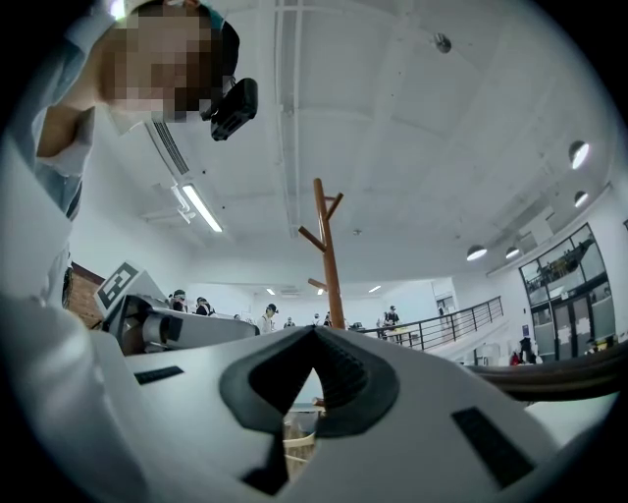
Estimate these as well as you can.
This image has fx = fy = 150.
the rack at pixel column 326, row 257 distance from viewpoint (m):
0.40
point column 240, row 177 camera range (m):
2.21
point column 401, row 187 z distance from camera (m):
2.60
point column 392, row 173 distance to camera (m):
2.36
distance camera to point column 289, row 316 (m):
4.08
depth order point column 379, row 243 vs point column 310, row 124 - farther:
point column 379, row 243
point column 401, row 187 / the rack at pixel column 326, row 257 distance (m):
3.08
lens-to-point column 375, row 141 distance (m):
1.88
